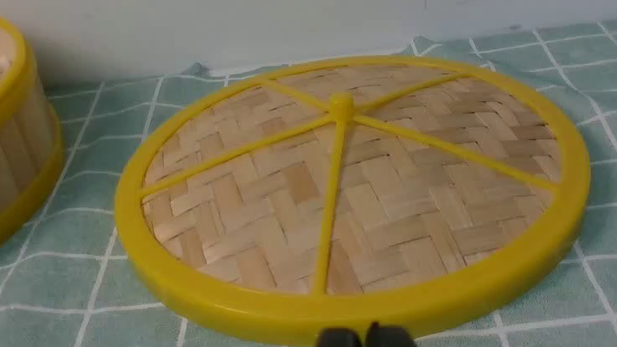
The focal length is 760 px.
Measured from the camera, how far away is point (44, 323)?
0.367 metres

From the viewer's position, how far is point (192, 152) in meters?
0.443

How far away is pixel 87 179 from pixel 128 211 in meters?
0.081

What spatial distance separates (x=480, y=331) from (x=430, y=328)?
0.021 meters

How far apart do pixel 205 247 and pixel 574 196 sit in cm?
18.0

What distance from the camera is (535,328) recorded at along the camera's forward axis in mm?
320

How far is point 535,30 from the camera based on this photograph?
1.901 ft

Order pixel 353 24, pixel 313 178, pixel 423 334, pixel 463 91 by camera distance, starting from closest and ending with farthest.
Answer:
pixel 423 334 < pixel 313 178 < pixel 463 91 < pixel 353 24

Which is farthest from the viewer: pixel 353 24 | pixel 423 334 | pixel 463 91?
pixel 353 24

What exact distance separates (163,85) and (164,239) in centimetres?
22.1

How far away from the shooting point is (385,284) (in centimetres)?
32.8

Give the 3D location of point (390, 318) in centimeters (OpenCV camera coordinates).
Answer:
(3.4, 6.1, 31.5)

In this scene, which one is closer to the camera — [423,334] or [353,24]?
[423,334]

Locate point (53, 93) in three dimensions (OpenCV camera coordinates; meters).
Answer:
(-0.194, -0.061, 0.591)

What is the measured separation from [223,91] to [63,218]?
0.444ft

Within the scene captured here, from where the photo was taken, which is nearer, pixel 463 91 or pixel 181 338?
pixel 181 338

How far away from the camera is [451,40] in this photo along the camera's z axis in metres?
0.586

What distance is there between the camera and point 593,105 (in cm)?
46.5

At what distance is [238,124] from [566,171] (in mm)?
192

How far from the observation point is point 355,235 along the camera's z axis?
35.5cm

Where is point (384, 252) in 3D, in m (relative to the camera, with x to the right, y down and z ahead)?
(0.035, 0.036, 0.344)

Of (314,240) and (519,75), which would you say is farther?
(519,75)

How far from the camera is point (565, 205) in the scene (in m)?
0.359
